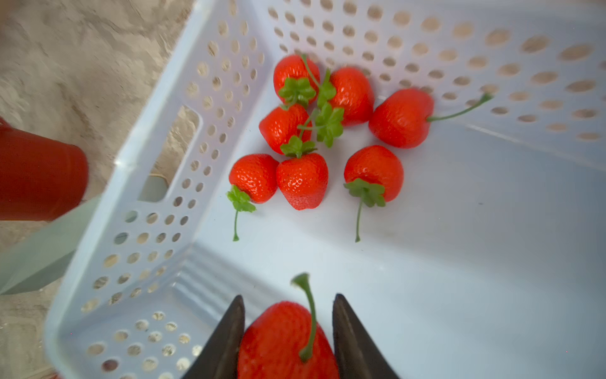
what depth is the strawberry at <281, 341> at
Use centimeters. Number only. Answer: 7.3
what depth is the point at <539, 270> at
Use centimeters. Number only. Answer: 13.5
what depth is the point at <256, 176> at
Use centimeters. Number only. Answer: 15.8
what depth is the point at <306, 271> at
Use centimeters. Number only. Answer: 17.3
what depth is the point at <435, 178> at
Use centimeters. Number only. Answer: 15.7
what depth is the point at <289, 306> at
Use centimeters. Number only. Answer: 8.6
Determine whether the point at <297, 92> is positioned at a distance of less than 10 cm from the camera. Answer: No.
